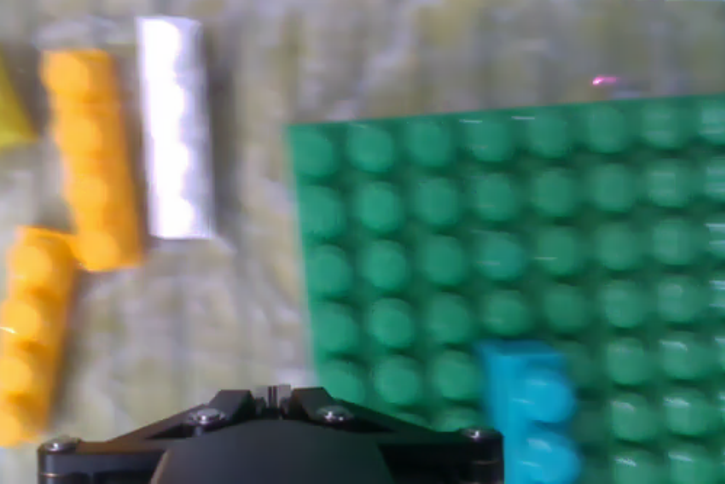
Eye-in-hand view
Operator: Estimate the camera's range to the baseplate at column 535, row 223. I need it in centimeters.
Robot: 36.1
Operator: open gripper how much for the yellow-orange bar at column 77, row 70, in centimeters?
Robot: 4.0
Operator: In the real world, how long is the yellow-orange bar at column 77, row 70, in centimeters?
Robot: 12.5
